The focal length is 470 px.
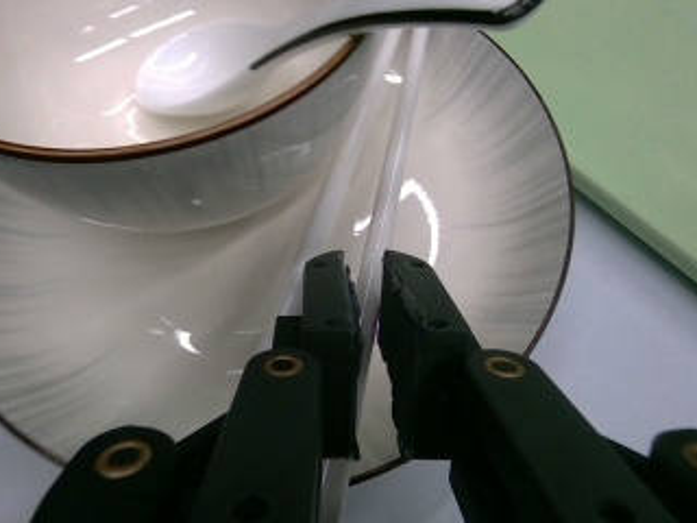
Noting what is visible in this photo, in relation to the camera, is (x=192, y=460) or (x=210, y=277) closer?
(x=192, y=460)

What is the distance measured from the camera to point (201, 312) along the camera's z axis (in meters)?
0.141

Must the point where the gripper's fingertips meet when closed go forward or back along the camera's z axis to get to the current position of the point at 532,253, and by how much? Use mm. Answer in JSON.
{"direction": "forward", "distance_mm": 21}

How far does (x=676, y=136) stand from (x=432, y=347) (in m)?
0.165

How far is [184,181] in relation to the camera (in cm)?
9.1

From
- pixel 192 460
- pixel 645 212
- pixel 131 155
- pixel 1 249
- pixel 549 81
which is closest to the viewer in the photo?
pixel 192 460

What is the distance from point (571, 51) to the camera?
0.201 meters

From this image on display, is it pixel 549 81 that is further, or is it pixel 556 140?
pixel 549 81

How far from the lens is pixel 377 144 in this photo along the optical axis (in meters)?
0.169

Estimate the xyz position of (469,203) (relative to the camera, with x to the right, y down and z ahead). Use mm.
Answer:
(39, -19, 156)

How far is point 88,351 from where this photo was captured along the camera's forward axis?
12.9 cm

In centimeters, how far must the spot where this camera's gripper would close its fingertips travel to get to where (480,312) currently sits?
3.9

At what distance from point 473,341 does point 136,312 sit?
0.105 meters

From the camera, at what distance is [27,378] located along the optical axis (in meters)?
0.114

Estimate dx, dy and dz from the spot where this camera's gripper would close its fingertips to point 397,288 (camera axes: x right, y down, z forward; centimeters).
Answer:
(0.6, -0.3, -2.6)

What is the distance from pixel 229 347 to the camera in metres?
0.137

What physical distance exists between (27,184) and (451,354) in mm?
88

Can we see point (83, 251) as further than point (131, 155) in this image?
Yes

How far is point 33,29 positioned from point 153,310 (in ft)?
0.292

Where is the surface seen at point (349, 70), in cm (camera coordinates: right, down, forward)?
(0.0, -4.0, 9.8)

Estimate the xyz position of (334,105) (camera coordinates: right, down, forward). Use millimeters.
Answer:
(-3, -34, 103)

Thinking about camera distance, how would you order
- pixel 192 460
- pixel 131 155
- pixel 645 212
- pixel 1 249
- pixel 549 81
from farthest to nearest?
pixel 549 81, pixel 645 212, pixel 1 249, pixel 131 155, pixel 192 460

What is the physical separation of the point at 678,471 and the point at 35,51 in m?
0.173

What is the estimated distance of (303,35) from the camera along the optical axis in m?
0.102

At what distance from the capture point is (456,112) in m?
0.167

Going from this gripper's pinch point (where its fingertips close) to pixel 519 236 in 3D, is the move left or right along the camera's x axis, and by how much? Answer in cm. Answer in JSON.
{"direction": "right", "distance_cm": 4.6}

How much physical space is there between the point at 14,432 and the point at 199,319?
5.4 centimetres
